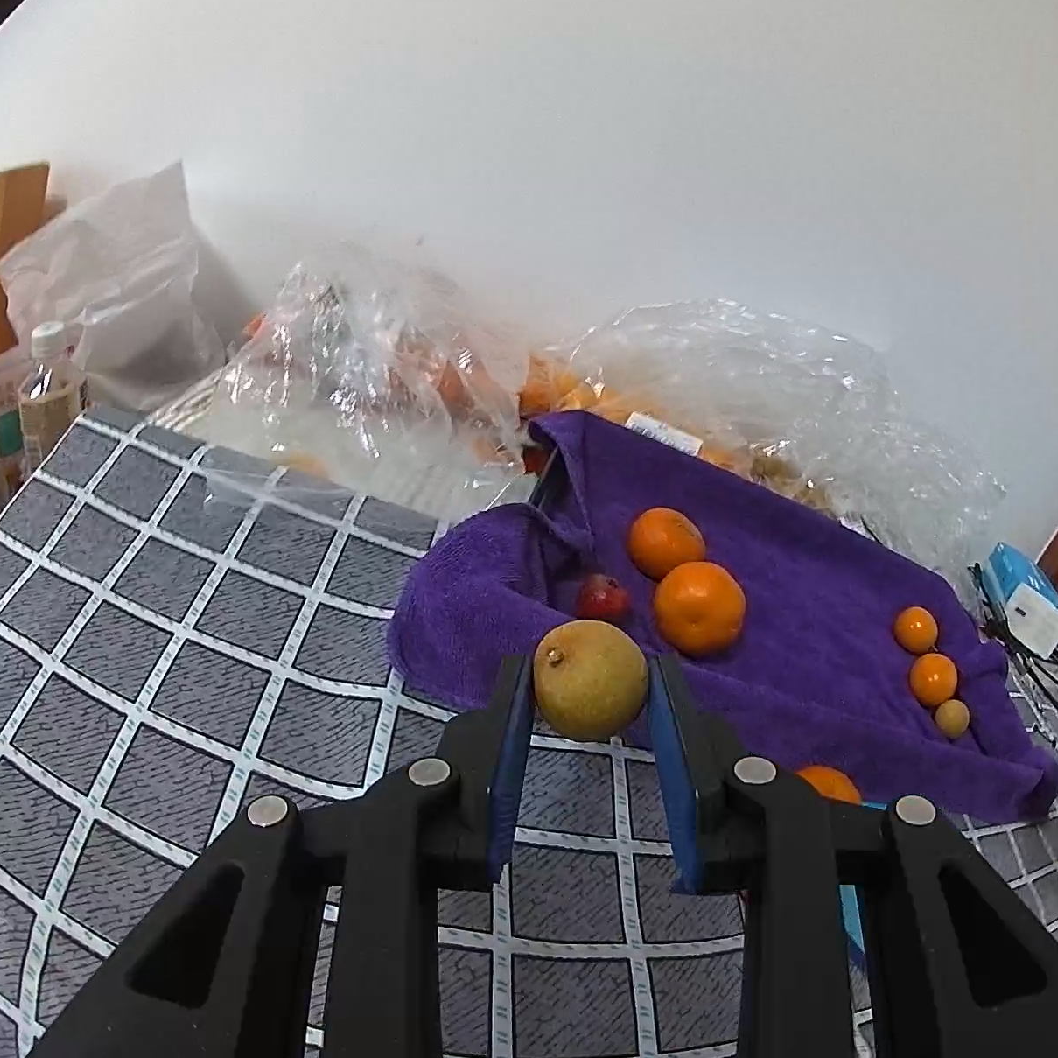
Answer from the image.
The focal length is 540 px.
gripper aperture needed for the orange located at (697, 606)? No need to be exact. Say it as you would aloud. four centimetres
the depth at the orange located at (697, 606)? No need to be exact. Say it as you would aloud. twenty-three centimetres
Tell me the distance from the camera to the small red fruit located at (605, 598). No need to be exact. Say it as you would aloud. twenty-three centimetres
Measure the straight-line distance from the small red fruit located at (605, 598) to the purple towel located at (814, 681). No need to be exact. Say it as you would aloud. thirteen centimetres
